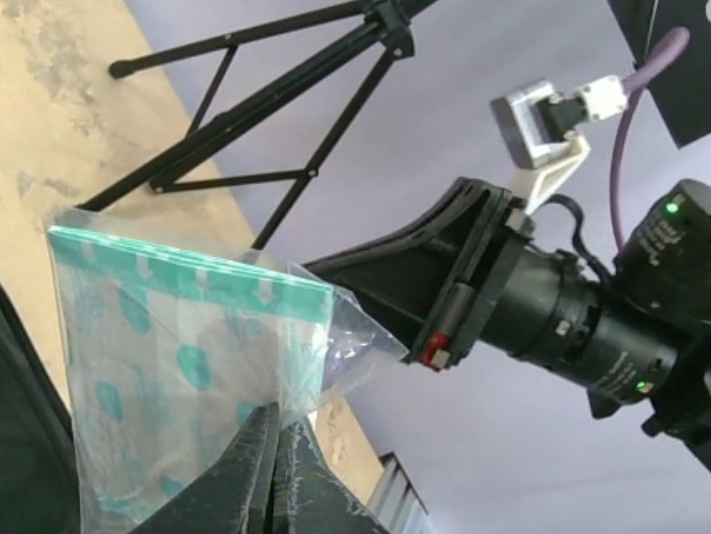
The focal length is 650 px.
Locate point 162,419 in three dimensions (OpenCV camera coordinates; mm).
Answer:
(-45, 36, 148)

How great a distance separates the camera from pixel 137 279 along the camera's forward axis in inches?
5.40

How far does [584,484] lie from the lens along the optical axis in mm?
804

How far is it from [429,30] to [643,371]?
0.513m

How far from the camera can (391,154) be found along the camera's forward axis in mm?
780

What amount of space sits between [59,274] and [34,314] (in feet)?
1.187

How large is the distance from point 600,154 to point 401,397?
37.4 cm

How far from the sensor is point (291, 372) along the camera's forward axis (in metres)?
0.138

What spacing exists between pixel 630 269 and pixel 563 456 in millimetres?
539

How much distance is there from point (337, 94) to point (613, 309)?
0.520m

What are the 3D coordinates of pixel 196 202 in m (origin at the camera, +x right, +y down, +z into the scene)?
(-0.180, -0.072, 0.732)

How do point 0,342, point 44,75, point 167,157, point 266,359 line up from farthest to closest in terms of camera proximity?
point 44,75 → point 167,157 → point 0,342 → point 266,359

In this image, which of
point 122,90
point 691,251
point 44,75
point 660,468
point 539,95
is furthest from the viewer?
point 660,468

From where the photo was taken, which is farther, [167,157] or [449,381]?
[449,381]

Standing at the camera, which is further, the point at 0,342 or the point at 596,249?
the point at 596,249

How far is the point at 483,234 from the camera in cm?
32.1

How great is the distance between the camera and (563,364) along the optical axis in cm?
34.5

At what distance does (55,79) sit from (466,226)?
1.550 feet

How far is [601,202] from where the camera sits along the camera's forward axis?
728 millimetres

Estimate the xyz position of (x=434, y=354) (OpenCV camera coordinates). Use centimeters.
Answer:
(4.0, 4.5, 32.9)

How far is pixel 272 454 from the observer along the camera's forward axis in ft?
0.362

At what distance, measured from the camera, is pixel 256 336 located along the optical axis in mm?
137

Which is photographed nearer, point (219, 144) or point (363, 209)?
point (219, 144)
